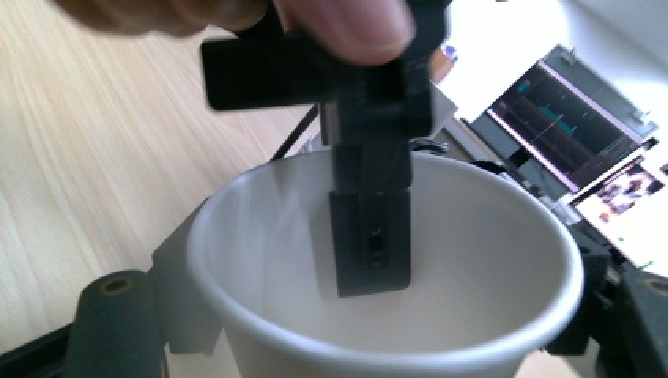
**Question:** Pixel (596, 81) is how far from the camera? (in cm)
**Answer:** 350.2 centimetres

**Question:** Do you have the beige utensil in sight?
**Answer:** no

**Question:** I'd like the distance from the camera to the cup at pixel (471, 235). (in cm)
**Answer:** 9.3 centimetres

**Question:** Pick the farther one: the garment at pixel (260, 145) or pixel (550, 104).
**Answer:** not in the image

